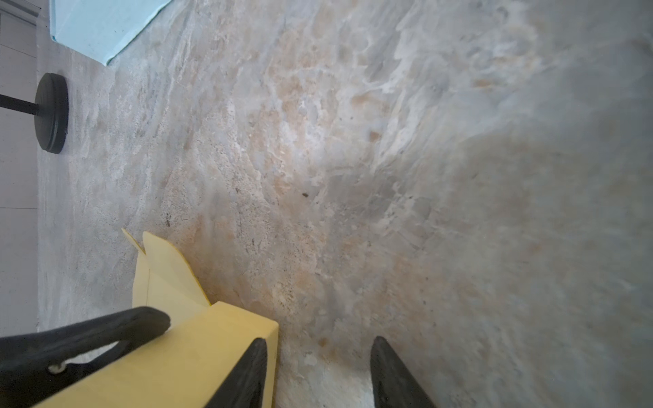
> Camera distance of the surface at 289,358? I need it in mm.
125 millimeters
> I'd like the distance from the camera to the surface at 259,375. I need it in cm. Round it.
8 centimeters
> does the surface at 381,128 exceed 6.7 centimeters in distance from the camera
yes
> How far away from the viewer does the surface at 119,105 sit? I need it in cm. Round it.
25 centimeters
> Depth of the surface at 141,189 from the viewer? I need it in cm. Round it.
22 centimeters
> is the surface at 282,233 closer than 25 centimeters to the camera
yes
